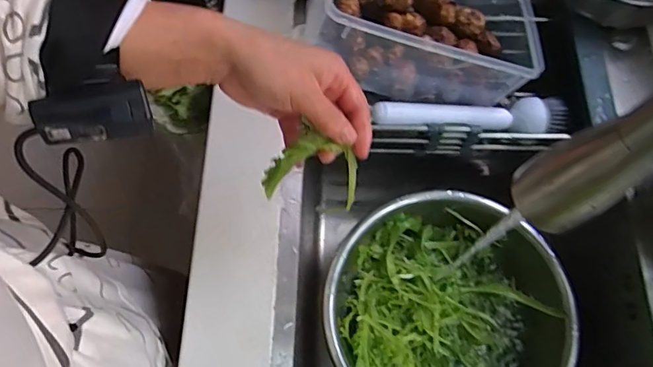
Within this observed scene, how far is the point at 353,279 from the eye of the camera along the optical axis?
2.123 ft

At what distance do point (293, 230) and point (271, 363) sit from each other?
0.134 meters

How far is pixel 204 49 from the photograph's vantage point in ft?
1.097

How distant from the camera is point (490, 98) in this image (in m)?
0.603

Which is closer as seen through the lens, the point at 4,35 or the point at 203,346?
the point at 4,35

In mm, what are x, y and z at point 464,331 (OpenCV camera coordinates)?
(180, 194, 623)

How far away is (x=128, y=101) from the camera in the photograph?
1.020 feet

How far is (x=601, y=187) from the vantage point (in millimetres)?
272

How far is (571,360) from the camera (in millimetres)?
526

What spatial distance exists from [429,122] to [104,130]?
1.241ft

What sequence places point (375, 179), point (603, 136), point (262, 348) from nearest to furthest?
point (603, 136) < point (262, 348) < point (375, 179)

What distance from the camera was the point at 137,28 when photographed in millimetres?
315

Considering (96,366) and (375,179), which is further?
(375,179)

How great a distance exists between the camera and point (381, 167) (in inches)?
38.85

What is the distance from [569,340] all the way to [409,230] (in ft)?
0.750

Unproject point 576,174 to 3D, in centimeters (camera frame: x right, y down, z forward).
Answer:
(14.6, -0.5, 27.9)

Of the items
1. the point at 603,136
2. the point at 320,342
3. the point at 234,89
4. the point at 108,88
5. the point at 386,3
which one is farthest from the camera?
the point at 320,342

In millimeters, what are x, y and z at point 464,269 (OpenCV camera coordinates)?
(183, 114, 631)

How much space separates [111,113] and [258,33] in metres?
0.115

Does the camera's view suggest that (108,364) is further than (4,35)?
Yes

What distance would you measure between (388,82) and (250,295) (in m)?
0.293

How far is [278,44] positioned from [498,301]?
469 mm

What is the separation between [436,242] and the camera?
650mm
